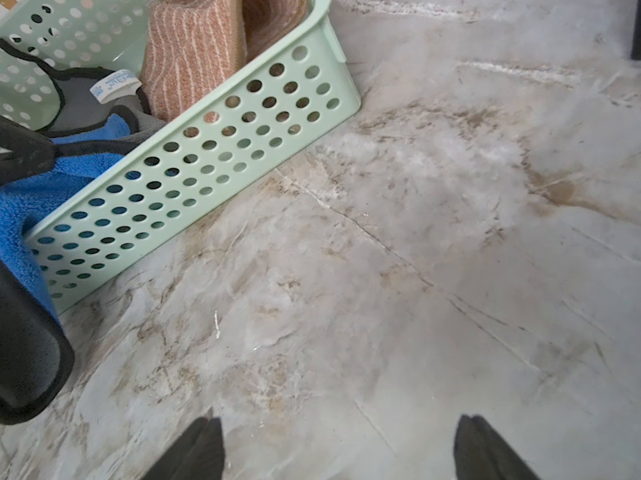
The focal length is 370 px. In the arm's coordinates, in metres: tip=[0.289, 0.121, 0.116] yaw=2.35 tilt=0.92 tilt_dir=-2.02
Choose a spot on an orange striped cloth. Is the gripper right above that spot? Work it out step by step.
Orange striped cloth: pixel (195, 41)
Where the gripper would land: (428, 412)
Error right in the image ~ -0.157 m
Error up in the image ~ 0.247 m
Image right, in the arm's axes = (cos(yaw), sin(yaw)) = (cos(2.35), sin(2.35)) = (-0.703, 0.711)
Image up, in the arm's axes = (-sin(yaw), cos(yaw)) = (-0.711, -0.703)
Move = error right * image right + error up * image up = -0.157 * (-0.703, 0.711) + 0.247 * (-0.711, -0.703) = (-0.065, -0.285) m
Goal = tip + move = (0.289, 0.121) + (-0.065, -0.285) = (0.224, -0.164) m
Distance to move = sqrt((-0.065)**2 + (-0.285)**2) = 0.292 m
Lined up (within 0.02 m)? 0.292 >= 0.02, so no
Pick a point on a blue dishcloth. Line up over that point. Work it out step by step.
Blue dishcloth: pixel (12, 213)
Where the gripper would land: (428, 412)
Error right in the image ~ -0.214 m
Error up in the image ~ 0.095 m
Image right, in the arm's axes = (cos(yaw), sin(yaw)) = (cos(2.35), sin(2.35)) = (-0.703, 0.711)
Image up, in the arm's axes = (-sin(yaw), cos(yaw)) = (-0.711, -0.703)
Move = error right * image right + error up * image up = -0.214 * (-0.703, 0.711) + 0.095 * (-0.711, -0.703) = (0.083, -0.219) m
Goal = tip + move = (0.289, 0.121) + (0.083, -0.219) = (0.372, -0.098) m
Distance to move = sqrt(0.083**2 + (-0.219)**2) = 0.234 m
Already lined up (within 0.02 m)? 0.234 >= 0.02, so no
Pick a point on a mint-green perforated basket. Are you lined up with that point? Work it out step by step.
Mint-green perforated basket: pixel (219, 150)
Where the gripper would land: (428, 412)
Error right in the image ~ -0.105 m
Error up in the image ~ 0.134 m
Image right, in the arm's axes = (cos(yaw), sin(yaw)) = (cos(2.35), sin(2.35)) = (-0.703, 0.711)
Image up, in the arm's axes = (-sin(yaw), cos(yaw)) = (-0.711, -0.703)
Move = error right * image right + error up * image up = -0.105 * (-0.703, 0.711) + 0.134 * (-0.711, -0.703) = (-0.021, -0.169) m
Goal = tip + move = (0.289, 0.121) + (-0.021, -0.169) = (0.268, -0.048) m
Distance to move = sqrt((-0.021)**2 + (-0.169)**2) = 0.170 m
Lined up (within 0.02 m)? 0.170 >= 0.02, so no
